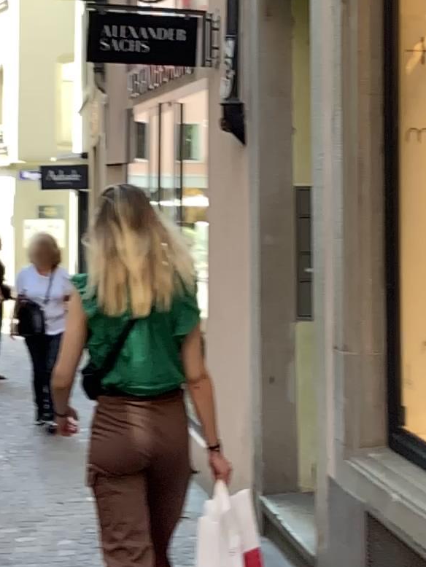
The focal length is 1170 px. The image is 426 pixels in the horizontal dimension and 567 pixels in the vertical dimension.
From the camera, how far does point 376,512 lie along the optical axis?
13.2 ft

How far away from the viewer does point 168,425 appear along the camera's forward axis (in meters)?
3.67

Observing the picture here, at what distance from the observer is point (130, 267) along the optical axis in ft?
11.6

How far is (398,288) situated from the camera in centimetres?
463

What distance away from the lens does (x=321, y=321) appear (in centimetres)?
460

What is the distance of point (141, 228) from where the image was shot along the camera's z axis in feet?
11.7

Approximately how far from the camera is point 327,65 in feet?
14.5

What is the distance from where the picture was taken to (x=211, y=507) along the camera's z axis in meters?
3.87

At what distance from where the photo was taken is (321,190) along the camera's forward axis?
4.51 metres
